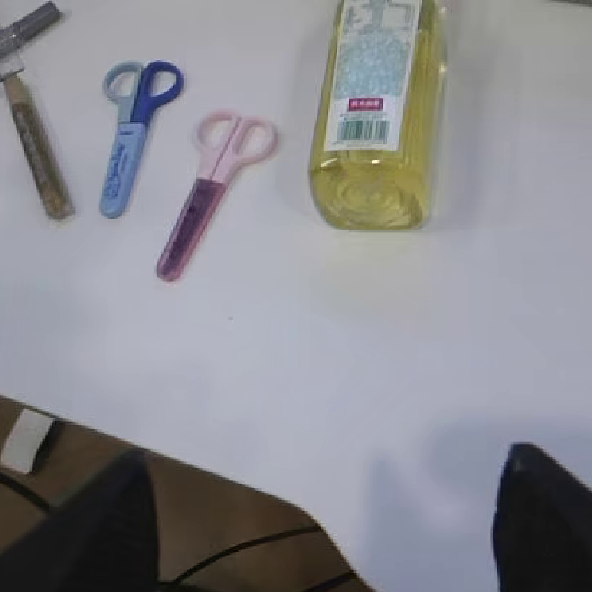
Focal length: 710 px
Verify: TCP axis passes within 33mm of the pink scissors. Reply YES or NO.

NO

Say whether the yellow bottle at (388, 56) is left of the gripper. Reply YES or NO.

NO

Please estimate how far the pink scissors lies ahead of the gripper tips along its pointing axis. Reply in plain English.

Roughly 334mm.

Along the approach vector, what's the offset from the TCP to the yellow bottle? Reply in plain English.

290mm from the fingertips.

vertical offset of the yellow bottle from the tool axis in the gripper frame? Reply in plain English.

Looks like 45mm up.

